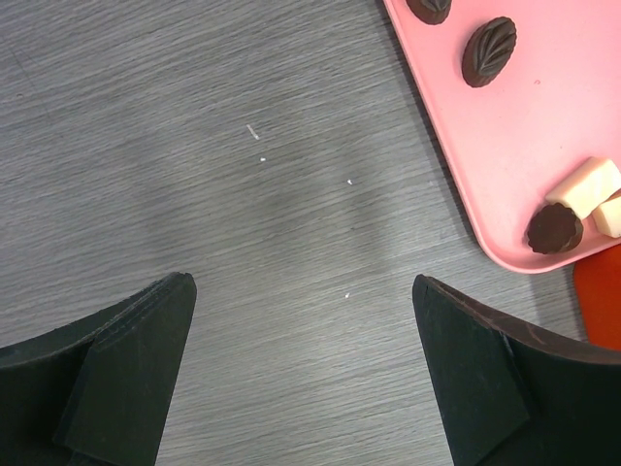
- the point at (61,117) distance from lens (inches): 9.4
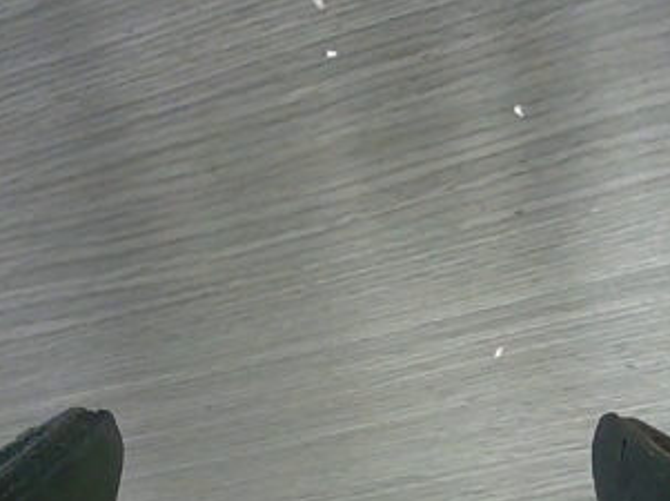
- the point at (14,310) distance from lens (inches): 11.5
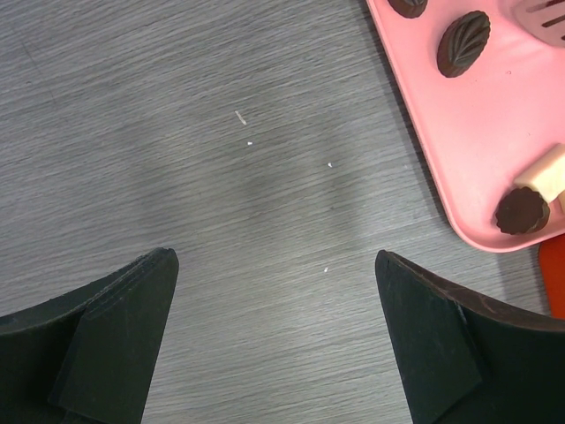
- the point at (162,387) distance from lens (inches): 10.6
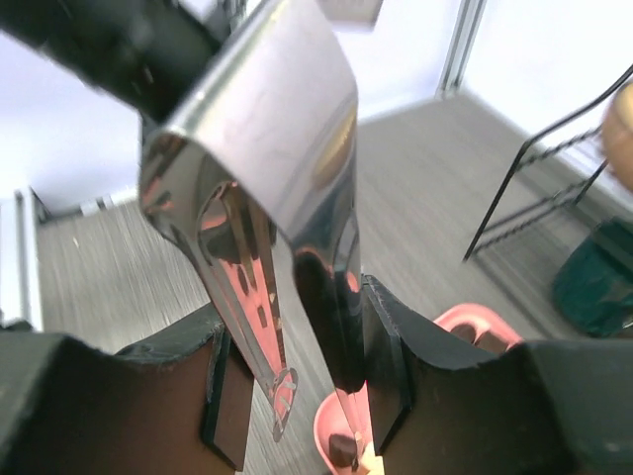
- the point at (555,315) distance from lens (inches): 16.0
